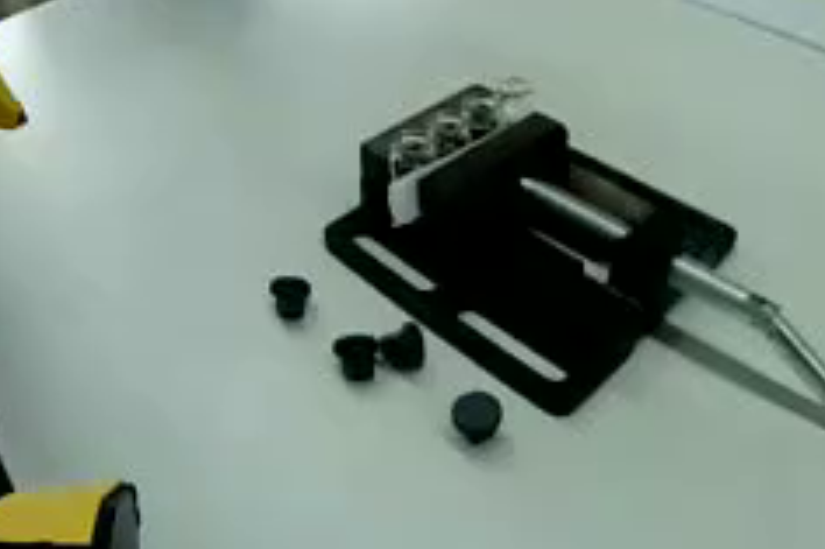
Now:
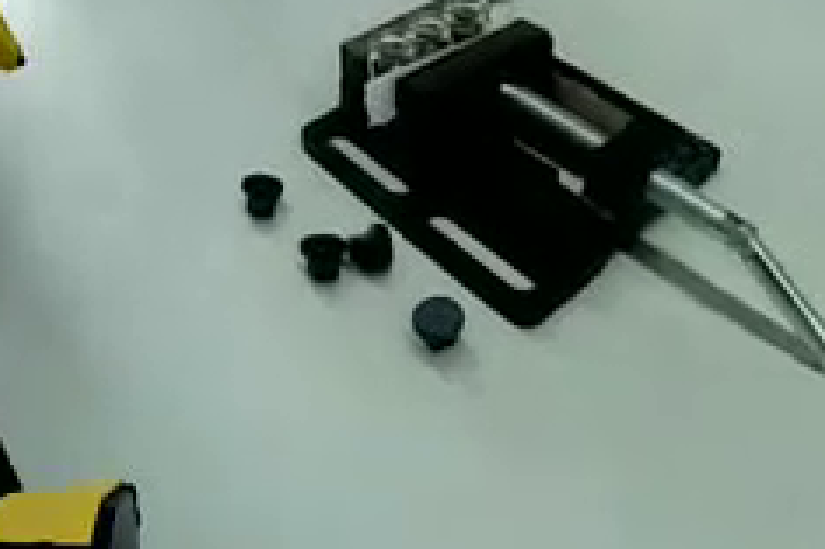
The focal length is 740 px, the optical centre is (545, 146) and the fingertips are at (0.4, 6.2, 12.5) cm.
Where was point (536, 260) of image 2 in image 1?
[567, 350]
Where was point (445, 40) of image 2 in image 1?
[464, 137]
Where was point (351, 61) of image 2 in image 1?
[372, 161]
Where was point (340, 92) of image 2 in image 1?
[362, 192]
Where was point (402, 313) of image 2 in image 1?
[439, 409]
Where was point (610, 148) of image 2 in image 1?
[633, 237]
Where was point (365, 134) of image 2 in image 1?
[389, 233]
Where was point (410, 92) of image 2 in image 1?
[433, 191]
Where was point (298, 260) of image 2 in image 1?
[332, 361]
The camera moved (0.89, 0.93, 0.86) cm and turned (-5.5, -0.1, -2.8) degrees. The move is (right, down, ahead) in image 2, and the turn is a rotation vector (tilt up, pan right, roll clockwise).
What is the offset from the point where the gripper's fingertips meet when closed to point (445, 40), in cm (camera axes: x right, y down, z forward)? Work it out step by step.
Match in image 1: (464, 137)
Lens distortion: small
Without the rotation = (464, 137) rotated by (5.5, 0.1, 2.8) degrees = (467, 62)
Disparity in x = 467 − 445 = 22 px
Pixels from centre = 467 − 545 = -78 px
Depth = (focal length × move right − pixels from centre × move ahead) / disparity = (740 × 0.89 − (-78) × 0.86) / 22 = (658.6 − (-67.08)) / 22 = 725.68 / 22 = 33.0 cm
Right of the camera = (x − centre x) × depth / focal length = (445 − 545) × 33.0 / 740 = -4.5 cm
Down from the camera = (y − centre y) × depth / focal length = (40 − 146) × 33.0 / 740 = -4.7 cm
From the fingertips = (right, down, depth) − fingertips = (-4.5, -4.7, 33.0) − (0.4, 6.2, 12.5) = (-4.9, -10.9, 20.5) cm
Would closing now pinch that exact spot? no
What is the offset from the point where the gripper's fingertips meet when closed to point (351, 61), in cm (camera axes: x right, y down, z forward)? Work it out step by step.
Match in image 1: (372, 161)
Lens distortion: too large to triangulate
Depth by eye ≈ 31.8 cm
Right of the camera ≈ -8.6 cm
Down from the camera ≈ -3.8 cm
From the fingertips = (right, down, depth) − fingertips = (-8.6, -3.8, 31.8) − (0.4, 6.2, 12.5) = (-9.0, -10.0, 19.3) cm
Would closing now pinch that exact spot? no
